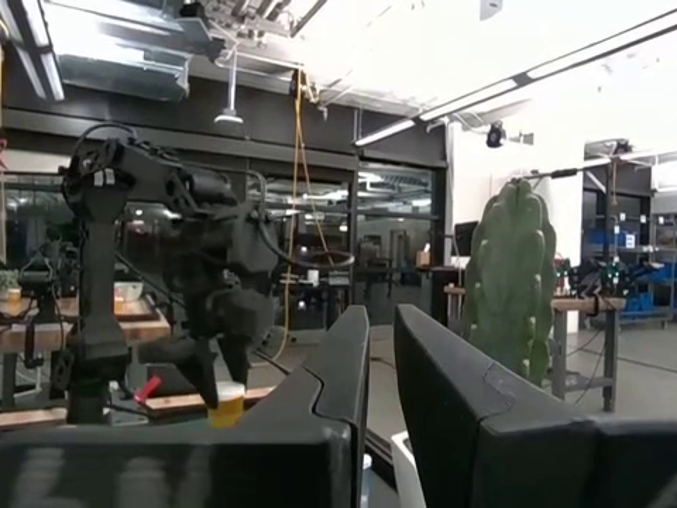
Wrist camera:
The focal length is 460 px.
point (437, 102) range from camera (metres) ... 4.3
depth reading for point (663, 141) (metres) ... 4.9
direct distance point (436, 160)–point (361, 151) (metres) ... 1.0
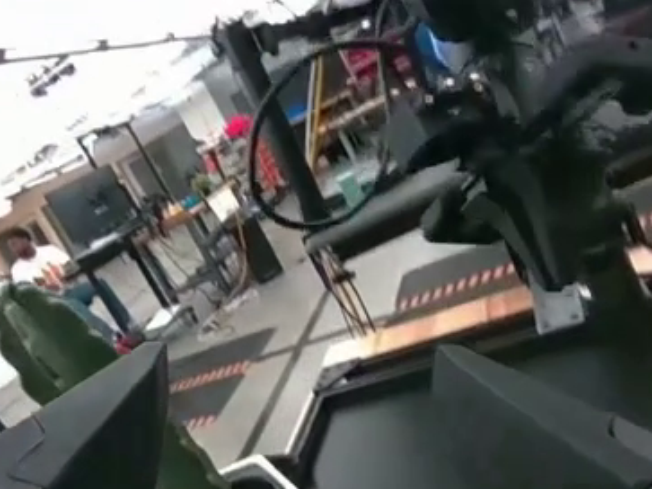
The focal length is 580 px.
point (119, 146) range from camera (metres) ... 5.0
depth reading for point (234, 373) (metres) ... 3.3
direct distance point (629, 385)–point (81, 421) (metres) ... 0.6
